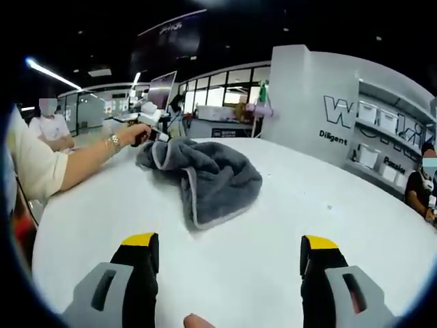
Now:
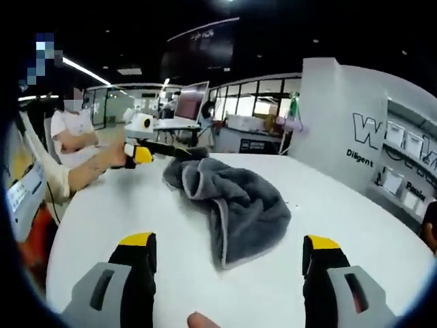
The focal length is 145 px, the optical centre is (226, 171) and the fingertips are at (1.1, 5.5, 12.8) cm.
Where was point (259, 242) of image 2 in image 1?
[231, 204]
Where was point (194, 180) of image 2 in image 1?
[163, 153]
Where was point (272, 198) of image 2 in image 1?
[241, 164]
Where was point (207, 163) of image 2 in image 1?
[176, 140]
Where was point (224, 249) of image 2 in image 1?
[194, 209]
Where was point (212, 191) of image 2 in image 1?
[180, 158]
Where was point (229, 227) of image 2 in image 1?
[199, 192]
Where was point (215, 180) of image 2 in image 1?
[183, 149]
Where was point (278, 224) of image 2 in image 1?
[250, 186]
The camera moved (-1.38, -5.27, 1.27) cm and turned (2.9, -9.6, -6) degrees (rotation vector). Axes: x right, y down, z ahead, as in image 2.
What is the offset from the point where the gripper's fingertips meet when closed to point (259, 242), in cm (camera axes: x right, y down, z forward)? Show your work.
In image 1: (231, 204)
Lens distortion: too large to triangulate
Estimated depth ~ 22.2 cm
Right of the camera ~ 5.7 cm
Down from the camera ~ 12.3 cm
Offset = (right, down, depth) - fingertips = (5.7, 12.3, 22.2) - (1.1, 5.5, 12.8) = (4.6, 6.8, 9.4) cm
Between the fingers? no
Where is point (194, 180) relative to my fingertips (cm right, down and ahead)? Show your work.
In image 1: (163, 153)
Lens distortion: small
With the camera's turn undone = (163, 153) rotated by (-2.9, 9.6, 6) degrees = (192, 156)
Shift in y = 156 - 180 = -24 px
Pixels from centre = 156 - 171 = -15 px
Depth = (focal length * move down - pixels from centre * move ahead) / shift = (145 * (-5.27) - (-15) * 1.27) / (-24) = (-764.15 - (-19.05)) / (-24) = -745.1 / (-24) = 31.0 cm
Right of the camera ~ -6.9 cm
Down from the camera ~ 2.1 cm
Offset = (right, down, depth) - fingertips = (-6.9, 2.1, 31.0) - (1.1, 5.5, 12.8) = (-8.0, -3.4, 18.2) cm
Between the fingers? no
